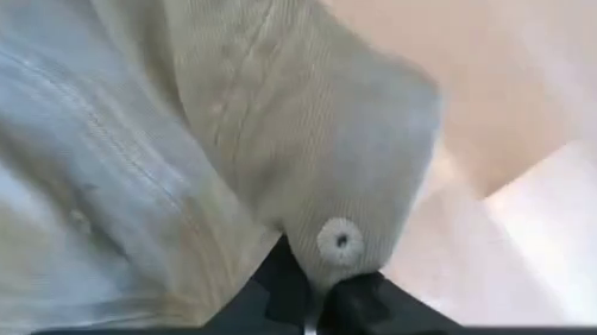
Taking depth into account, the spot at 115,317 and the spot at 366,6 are 0.167 metres apart.
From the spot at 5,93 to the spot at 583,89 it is 0.235 metres.
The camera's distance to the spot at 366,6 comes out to 0.158 metres.
